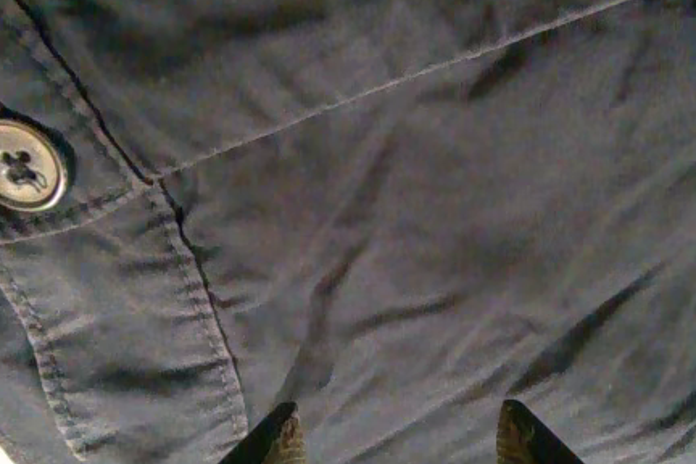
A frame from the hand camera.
Left or right: where is the pale button at (16, 163) relative to the jaws?
1) right
2) left
Answer:
2) left
what's the forward distance to the pale button at (16, 163) from the fingertips along the gripper's pointing direction
Measure in centimeters. No need to be exact.
Answer:
4 cm
What up/down adjustment of the end effector, in its own frame, centers it on the pale button at (16, 163)?
1) 4 cm down
2) 4 cm up
Answer:
2) 4 cm up
